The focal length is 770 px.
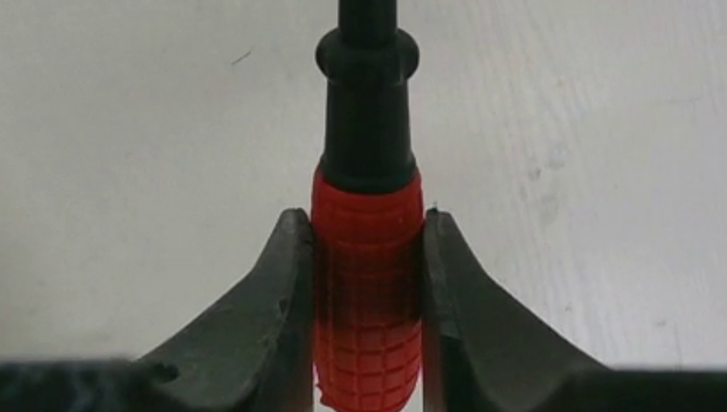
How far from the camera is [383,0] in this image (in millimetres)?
115

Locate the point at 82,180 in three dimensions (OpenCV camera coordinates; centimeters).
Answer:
(-11.6, -1.1, 31.9)

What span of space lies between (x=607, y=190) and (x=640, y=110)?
0.038 metres

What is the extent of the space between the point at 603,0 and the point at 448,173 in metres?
0.093

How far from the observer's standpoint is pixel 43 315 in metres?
0.351

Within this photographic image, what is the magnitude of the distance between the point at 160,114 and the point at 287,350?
9.00 inches

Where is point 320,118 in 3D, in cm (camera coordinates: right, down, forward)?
(-1.7, -3.6, 30.8)

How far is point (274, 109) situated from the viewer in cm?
30.6

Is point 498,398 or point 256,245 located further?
point 256,245

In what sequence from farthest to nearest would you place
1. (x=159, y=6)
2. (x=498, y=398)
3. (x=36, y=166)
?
(x=36, y=166) → (x=159, y=6) → (x=498, y=398)

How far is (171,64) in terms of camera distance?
0.969 feet

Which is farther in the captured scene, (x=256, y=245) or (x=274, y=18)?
(x=256, y=245)

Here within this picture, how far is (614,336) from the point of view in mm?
368

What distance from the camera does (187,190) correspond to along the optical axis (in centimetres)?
32.3

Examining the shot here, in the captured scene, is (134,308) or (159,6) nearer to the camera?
(159,6)

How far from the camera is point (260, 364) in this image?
0.265 feet

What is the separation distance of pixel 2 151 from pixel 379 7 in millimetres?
246

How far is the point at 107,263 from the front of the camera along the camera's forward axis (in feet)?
1.113

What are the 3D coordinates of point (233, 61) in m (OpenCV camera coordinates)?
(-0.050, -0.056, 0.295)

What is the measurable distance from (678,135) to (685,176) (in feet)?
0.068

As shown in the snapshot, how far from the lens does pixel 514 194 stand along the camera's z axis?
32.8 centimetres

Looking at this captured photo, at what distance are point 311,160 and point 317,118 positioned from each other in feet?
0.064

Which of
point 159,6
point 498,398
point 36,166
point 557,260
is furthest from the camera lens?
point 557,260
